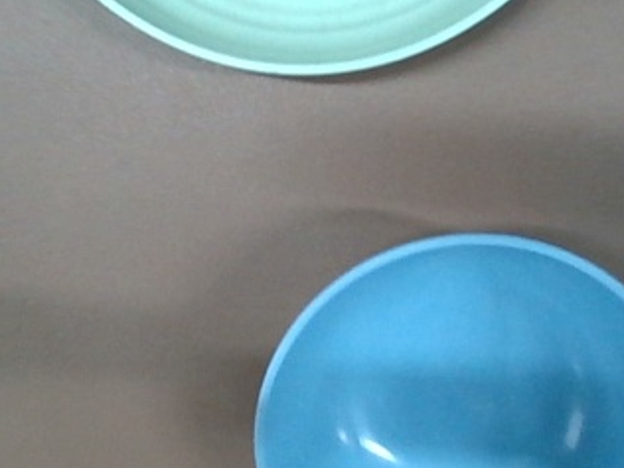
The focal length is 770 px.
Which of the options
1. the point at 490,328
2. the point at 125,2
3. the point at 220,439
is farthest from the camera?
the point at 220,439

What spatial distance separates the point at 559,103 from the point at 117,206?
6.34 inches

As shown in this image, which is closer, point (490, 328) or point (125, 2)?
point (125, 2)

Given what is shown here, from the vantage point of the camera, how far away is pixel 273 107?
0.892 feet

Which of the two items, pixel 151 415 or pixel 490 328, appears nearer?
pixel 490 328

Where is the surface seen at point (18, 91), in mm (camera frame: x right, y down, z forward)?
(-103, -50, 278)

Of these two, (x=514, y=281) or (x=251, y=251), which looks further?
(x=251, y=251)

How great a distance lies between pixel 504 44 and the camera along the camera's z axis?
26.2cm

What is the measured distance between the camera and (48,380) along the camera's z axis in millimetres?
297

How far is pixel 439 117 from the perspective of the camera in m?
0.268

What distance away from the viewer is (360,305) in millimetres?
257

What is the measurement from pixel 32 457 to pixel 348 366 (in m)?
0.135

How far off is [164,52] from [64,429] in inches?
5.90

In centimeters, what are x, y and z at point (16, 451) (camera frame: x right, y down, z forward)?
(-11.7, 8.6, 30.4)

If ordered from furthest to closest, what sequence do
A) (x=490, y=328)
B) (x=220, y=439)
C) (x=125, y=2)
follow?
(x=220, y=439) → (x=490, y=328) → (x=125, y=2)

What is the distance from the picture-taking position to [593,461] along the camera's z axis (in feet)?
0.854

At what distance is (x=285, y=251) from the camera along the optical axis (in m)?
0.281

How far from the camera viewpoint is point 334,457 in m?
0.271

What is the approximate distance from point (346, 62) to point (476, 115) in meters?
0.055

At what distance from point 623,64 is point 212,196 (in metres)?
0.150

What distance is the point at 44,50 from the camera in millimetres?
275

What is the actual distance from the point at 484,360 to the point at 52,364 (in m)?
0.164

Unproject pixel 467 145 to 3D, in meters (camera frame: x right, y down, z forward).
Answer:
(0.055, -0.031, 0.269)
